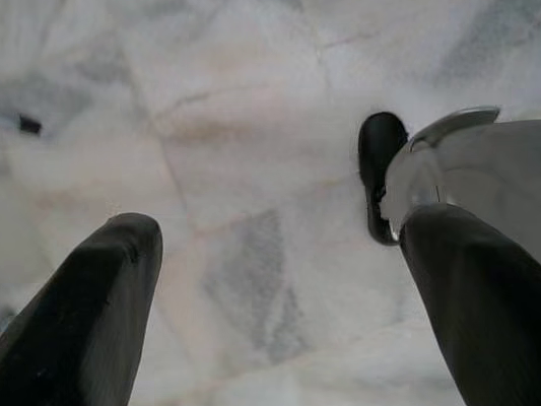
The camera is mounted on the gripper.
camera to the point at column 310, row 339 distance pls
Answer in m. 0.657 meters
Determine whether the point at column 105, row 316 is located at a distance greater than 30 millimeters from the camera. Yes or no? yes
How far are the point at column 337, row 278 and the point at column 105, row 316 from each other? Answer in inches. 23.6 inches
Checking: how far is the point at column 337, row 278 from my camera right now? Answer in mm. 638 millimeters
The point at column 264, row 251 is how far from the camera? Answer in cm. 64.4 centimeters
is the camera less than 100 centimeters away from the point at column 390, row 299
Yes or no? yes
